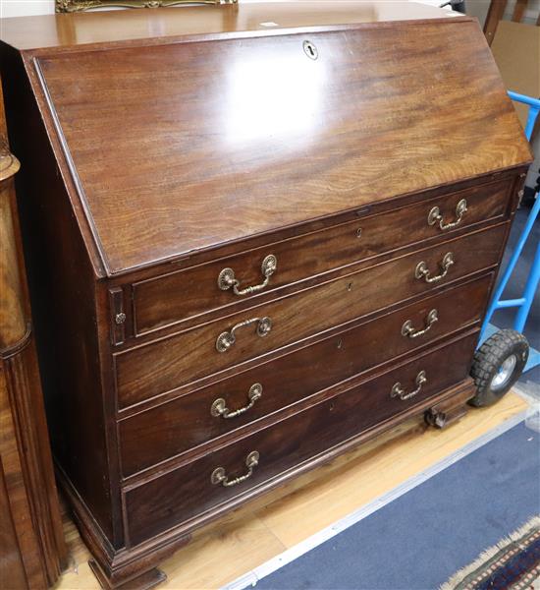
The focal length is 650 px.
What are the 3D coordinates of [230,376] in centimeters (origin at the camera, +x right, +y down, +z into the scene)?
(-9, 18, 141)

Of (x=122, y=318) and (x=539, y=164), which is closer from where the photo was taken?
(x=122, y=318)

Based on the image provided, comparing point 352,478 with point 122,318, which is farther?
point 352,478

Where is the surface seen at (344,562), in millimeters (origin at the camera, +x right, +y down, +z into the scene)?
(197, 711, 1716)

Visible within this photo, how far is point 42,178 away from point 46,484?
0.69 m

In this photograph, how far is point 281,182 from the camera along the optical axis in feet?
4.31

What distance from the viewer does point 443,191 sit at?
1.57m

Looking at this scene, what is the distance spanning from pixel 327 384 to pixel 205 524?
1.51ft

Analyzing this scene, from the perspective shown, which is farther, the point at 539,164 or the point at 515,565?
the point at 539,164

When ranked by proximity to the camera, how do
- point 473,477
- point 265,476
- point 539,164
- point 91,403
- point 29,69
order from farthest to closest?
point 539,164 → point 473,477 → point 265,476 → point 91,403 → point 29,69

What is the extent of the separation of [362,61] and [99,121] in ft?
2.21

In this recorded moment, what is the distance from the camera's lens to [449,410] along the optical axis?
6.95 ft

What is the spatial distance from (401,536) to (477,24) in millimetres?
1418

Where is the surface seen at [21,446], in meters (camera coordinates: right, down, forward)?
(-0.51, 0.31, 1.32)

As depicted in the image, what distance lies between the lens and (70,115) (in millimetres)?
1124

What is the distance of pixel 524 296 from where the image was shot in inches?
91.3

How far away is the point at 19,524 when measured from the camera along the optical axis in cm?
139

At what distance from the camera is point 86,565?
1646mm

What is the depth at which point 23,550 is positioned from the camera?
4.69ft

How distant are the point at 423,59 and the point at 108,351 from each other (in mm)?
1060

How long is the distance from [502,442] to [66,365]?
1468mm

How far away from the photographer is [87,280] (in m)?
1.13

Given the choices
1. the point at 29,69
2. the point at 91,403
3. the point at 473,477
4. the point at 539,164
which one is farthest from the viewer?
the point at 539,164
